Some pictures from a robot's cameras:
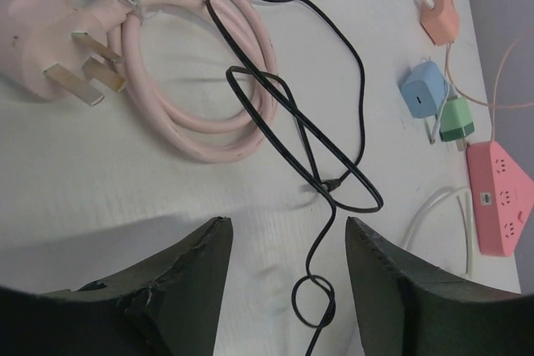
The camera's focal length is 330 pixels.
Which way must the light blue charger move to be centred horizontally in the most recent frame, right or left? left
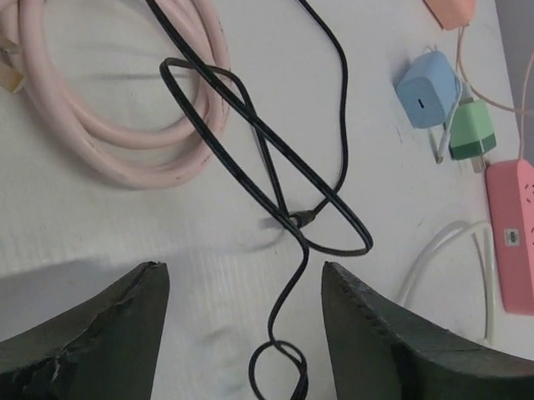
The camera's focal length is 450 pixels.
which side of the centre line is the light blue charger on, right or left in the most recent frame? right
